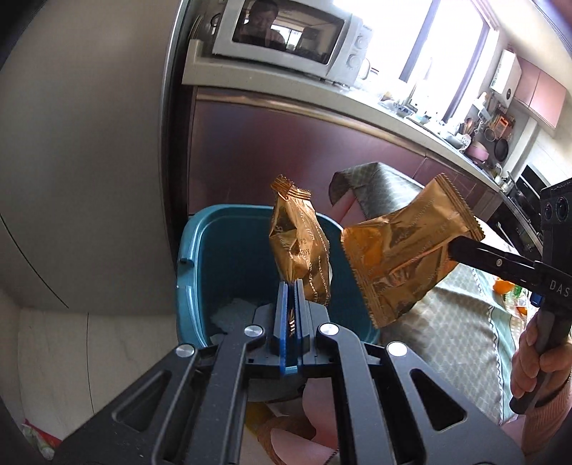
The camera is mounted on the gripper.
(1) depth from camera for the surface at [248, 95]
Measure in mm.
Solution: 355 mm.
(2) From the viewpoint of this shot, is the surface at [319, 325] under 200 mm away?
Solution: Yep.
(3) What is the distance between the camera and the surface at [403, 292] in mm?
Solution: 141 mm.
